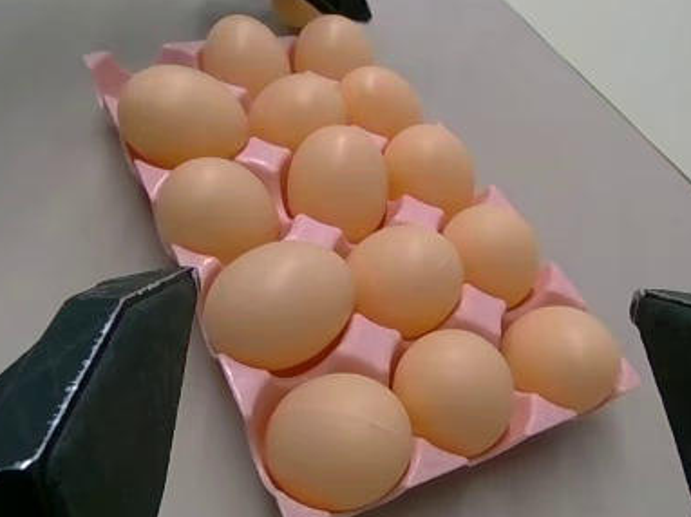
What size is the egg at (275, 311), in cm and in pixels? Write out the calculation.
Real span ≈ 4.2 cm
Endpoints: (253, 365), (306, 242)
Apparent span = √((306 - 253)² + (365 - 242)²) = 134 px
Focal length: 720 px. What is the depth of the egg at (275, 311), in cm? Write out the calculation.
Distance from the camera = focal length · real span / apparent span = 720 · 4.2 / 134 = 22.6 cm
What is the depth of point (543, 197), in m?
0.362
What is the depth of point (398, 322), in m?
0.238
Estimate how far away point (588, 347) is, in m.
0.240
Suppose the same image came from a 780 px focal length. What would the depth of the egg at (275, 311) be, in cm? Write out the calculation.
Distance from the camera = focal length · real span / apparent span = 780 · 4.2 / 134 = 24.4 cm
